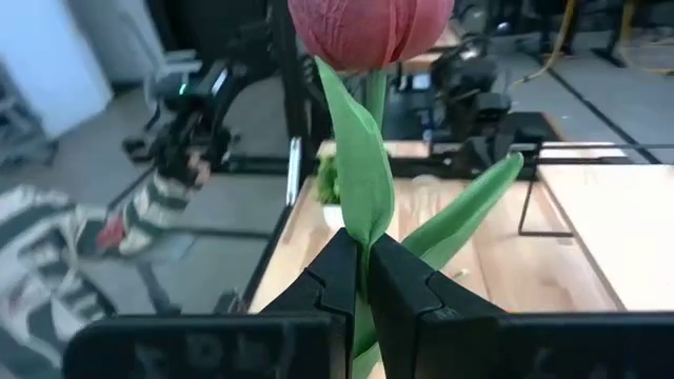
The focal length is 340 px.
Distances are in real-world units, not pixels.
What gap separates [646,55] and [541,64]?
1054 millimetres

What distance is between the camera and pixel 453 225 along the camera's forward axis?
118mm

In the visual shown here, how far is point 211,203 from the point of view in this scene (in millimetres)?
2262

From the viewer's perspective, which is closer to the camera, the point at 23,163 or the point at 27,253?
the point at 27,253

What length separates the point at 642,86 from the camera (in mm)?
3085

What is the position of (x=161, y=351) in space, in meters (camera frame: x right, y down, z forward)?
(-0.018, 0.017, 0.036)

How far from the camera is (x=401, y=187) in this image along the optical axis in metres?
0.787

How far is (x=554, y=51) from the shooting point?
12.304 feet

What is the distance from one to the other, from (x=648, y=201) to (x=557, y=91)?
3.354 metres

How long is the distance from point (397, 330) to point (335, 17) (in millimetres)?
78

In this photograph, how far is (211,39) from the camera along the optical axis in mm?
3357

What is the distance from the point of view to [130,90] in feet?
14.532

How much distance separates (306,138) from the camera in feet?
2.642

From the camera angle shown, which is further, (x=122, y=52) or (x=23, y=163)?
(x=122, y=52)

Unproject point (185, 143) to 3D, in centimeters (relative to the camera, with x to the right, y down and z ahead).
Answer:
(-30.9, -8.9, 70.8)

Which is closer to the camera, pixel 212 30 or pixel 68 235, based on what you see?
pixel 68 235

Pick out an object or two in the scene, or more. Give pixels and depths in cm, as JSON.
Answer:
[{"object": "long leaf", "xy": [363, 170], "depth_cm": 9.9}]
